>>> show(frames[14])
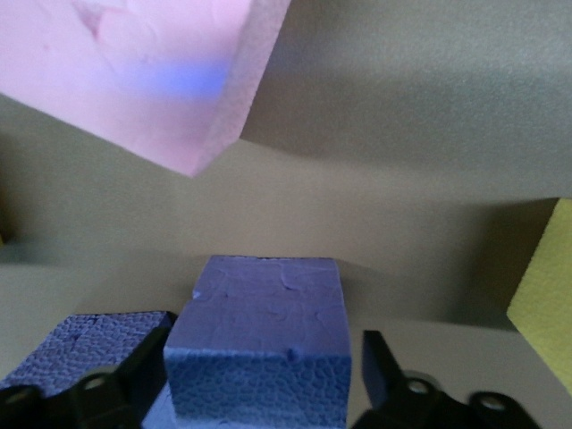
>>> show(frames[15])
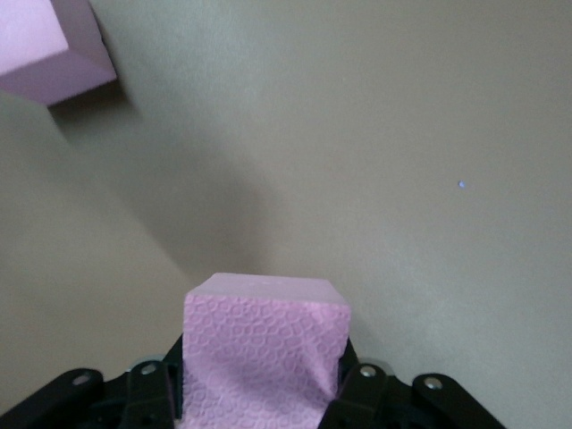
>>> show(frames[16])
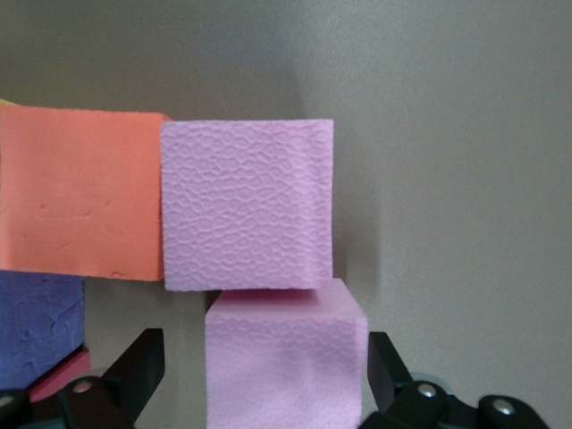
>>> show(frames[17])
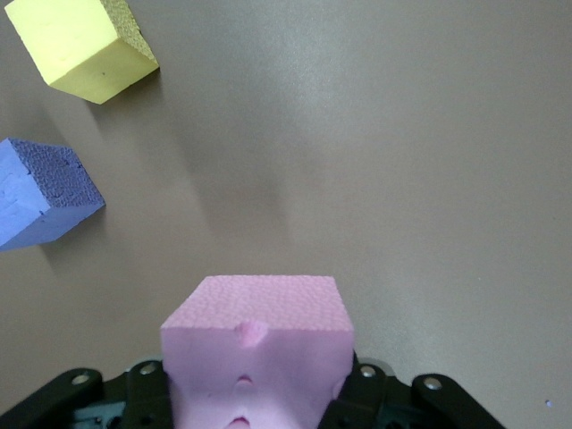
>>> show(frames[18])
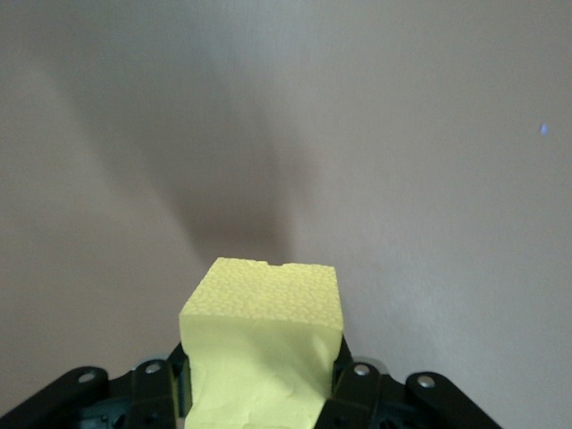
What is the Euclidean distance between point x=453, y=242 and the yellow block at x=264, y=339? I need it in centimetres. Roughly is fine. 18 cm.
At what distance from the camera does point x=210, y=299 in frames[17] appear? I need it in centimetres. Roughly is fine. 12 cm.
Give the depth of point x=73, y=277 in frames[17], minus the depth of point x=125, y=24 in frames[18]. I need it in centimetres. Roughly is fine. 9 cm.
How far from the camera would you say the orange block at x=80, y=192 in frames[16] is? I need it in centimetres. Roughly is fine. 12 cm.
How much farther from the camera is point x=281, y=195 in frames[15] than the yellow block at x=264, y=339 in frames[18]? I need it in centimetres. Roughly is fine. 15 cm.
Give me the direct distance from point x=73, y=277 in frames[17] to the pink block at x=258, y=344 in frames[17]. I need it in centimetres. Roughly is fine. 29 cm.
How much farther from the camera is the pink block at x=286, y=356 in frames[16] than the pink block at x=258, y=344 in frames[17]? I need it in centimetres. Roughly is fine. 2 cm.
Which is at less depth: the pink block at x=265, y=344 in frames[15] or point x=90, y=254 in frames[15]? The pink block at x=265, y=344 in frames[15].
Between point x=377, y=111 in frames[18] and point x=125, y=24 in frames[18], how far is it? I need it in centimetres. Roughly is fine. 18 cm.
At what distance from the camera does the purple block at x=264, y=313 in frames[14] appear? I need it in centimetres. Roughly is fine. 12 cm.
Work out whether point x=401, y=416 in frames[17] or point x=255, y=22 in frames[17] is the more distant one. Point x=255, y=22 in frames[17].
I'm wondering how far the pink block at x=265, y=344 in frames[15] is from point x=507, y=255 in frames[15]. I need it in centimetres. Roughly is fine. 24 cm.
